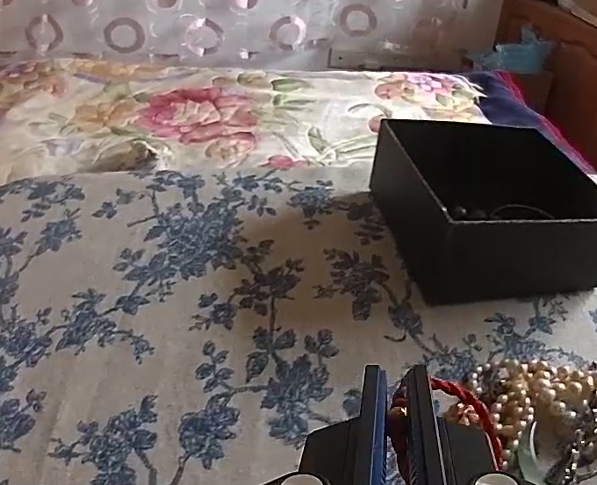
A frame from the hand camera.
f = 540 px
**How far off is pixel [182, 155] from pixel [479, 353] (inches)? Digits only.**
33.1

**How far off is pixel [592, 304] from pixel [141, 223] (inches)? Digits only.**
11.4

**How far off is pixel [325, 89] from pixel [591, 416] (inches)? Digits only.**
48.0

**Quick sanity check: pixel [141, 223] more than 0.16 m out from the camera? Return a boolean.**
True

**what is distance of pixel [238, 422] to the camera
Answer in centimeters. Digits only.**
22.4

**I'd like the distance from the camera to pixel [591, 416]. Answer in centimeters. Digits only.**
20.7

